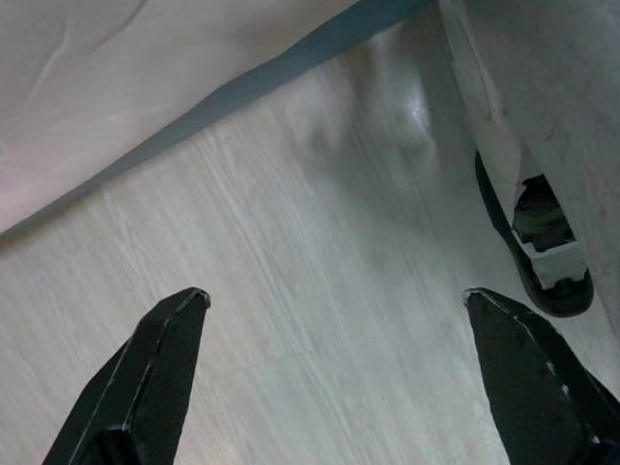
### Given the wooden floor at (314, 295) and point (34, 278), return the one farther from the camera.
point (34, 278)

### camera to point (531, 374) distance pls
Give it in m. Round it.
0.08

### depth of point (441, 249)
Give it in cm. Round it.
52

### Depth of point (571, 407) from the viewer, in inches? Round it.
3

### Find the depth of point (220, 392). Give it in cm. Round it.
65

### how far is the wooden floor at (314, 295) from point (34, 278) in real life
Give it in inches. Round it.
17

